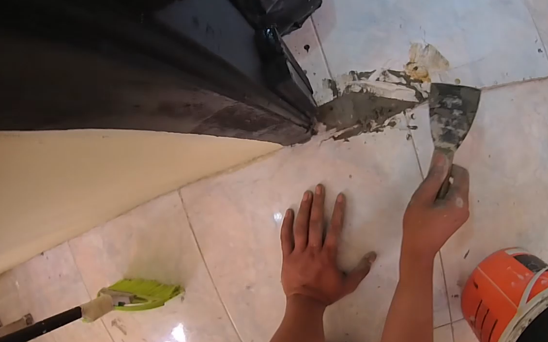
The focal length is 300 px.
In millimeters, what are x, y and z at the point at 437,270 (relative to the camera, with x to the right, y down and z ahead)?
(267, 162, 421)

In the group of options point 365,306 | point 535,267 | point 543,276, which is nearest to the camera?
point 543,276

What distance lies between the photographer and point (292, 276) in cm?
44.7

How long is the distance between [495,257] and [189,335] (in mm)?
609

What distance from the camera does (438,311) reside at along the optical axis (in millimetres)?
422

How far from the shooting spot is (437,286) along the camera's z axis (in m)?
0.420

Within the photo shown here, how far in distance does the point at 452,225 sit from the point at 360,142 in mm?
186

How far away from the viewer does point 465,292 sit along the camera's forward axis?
39.9 cm

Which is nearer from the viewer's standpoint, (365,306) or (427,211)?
(427,211)

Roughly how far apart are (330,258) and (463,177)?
22.6 centimetres

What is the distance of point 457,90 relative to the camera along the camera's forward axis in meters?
0.341

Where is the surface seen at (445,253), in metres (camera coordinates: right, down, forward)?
(0.278, 0.133, 0.416)

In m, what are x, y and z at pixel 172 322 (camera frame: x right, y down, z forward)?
(-0.226, 0.307, 0.548)

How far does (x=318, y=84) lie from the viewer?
43.5 cm

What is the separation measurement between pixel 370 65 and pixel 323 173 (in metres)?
0.181

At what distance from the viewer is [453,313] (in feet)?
1.360

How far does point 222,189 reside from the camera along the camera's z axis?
499 millimetres

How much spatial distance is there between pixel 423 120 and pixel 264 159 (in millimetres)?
257

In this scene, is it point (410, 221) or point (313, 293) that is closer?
point (410, 221)

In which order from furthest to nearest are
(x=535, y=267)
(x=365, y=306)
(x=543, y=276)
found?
(x=365, y=306)
(x=535, y=267)
(x=543, y=276)

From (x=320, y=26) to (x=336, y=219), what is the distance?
302mm

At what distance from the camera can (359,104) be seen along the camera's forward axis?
42.4cm

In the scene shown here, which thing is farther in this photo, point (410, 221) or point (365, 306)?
point (365, 306)
